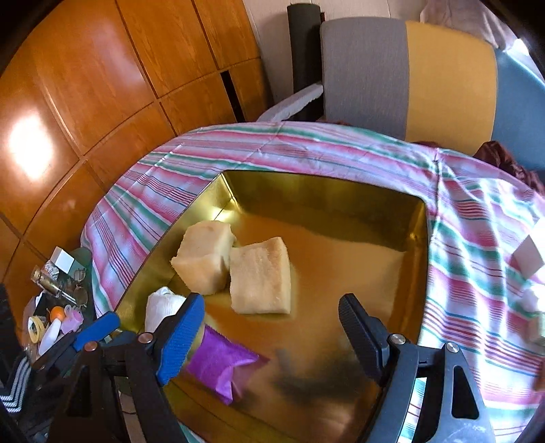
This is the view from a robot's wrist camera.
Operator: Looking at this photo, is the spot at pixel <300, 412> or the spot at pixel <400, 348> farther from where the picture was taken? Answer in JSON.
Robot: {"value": "spot at pixel <300, 412>"}
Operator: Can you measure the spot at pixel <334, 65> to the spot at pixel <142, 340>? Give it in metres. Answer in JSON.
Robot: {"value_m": 0.999}
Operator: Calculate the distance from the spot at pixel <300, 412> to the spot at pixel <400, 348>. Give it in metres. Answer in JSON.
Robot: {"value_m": 0.131}
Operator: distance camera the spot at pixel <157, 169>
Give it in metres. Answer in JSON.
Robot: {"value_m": 0.508}
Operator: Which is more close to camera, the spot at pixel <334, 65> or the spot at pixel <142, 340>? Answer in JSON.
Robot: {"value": "spot at pixel <142, 340>"}
